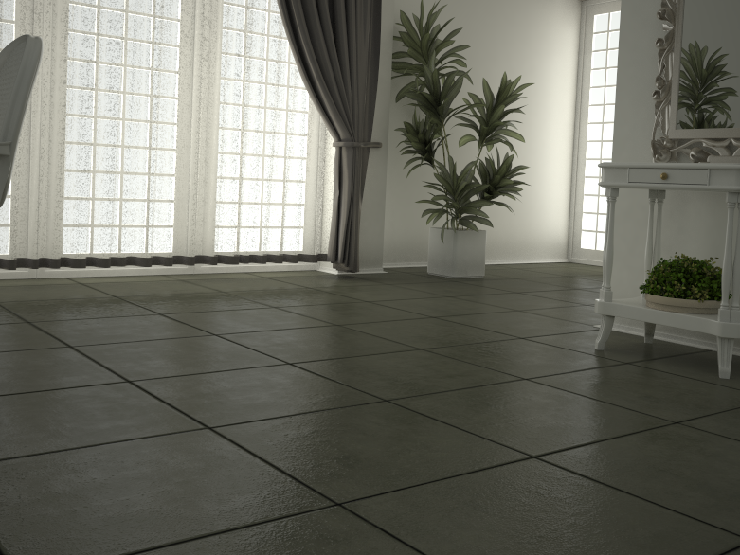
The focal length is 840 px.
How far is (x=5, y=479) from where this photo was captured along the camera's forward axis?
72.8 inches

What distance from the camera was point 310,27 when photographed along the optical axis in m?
5.45

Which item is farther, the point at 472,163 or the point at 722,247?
the point at 472,163

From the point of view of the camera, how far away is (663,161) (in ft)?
12.4

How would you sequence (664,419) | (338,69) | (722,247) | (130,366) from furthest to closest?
1. (338,69)
2. (722,247)
3. (130,366)
4. (664,419)

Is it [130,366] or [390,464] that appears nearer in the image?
[390,464]

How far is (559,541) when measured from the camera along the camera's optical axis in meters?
1.61

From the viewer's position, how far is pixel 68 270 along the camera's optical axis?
206 inches

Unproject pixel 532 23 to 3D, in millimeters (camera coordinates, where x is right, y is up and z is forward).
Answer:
(1464, 2301, 7388)

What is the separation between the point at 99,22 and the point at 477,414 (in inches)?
140

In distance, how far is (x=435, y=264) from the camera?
6296mm

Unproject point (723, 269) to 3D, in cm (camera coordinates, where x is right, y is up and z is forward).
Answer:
(133, 3, 308)

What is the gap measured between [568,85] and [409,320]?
4465 millimetres

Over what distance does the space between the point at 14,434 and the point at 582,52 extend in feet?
22.3

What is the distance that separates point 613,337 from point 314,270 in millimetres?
2874

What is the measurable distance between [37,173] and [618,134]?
3171 mm

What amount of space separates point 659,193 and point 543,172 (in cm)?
407

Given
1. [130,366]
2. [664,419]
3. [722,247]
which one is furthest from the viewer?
[722,247]

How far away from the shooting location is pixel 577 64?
25.6 ft

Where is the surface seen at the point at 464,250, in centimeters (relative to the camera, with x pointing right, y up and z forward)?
(70, 20, 616)

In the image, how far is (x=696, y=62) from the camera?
3609 millimetres

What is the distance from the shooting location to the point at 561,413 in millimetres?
2527
